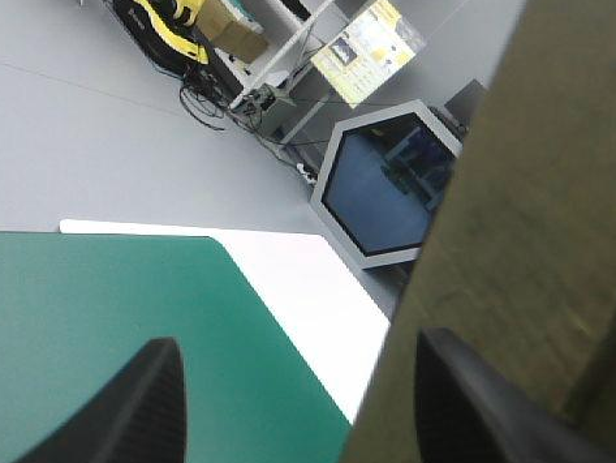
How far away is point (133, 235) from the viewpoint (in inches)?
33.02

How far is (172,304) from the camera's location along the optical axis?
792 mm

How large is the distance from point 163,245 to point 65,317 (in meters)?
0.255

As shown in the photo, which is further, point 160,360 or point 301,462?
point 301,462

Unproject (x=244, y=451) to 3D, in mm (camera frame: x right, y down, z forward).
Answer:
(-69, 236, 700)

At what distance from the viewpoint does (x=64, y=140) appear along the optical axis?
2.827 metres

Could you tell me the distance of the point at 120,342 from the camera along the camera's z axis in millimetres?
671

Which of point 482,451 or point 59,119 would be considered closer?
point 482,451

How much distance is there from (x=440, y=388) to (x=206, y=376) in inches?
26.33

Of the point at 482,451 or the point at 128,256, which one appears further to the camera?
the point at 128,256

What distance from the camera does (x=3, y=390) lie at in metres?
0.522

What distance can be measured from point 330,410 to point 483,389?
841 mm

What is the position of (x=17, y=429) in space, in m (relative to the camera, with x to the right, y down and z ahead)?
(-0.227, 0.155, 0.508)

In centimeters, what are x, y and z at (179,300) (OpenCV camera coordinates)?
(-16.3, 8.7, 81.2)

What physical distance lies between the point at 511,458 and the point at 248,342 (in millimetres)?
805

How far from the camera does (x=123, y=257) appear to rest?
2.572 feet

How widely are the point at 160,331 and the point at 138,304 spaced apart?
0.041 m

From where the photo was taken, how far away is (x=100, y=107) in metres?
3.344

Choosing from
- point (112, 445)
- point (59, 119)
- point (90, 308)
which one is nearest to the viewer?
point (112, 445)

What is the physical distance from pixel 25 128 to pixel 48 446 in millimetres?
2851

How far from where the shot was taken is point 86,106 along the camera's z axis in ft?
10.576

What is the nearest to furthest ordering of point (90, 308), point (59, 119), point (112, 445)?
point (112, 445) → point (90, 308) → point (59, 119)

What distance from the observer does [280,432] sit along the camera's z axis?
2.544ft
